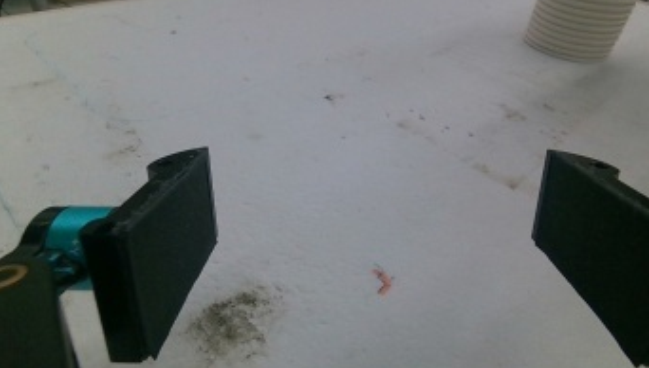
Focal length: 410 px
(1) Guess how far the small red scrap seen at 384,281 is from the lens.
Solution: 15.3 cm
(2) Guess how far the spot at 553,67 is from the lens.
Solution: 32.7 cm
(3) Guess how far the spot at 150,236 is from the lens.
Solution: 7.4 cm
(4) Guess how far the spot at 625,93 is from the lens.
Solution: 29.8 cm
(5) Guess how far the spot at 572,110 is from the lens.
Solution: 27.0 cm
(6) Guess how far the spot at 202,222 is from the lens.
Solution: 9.9 cm
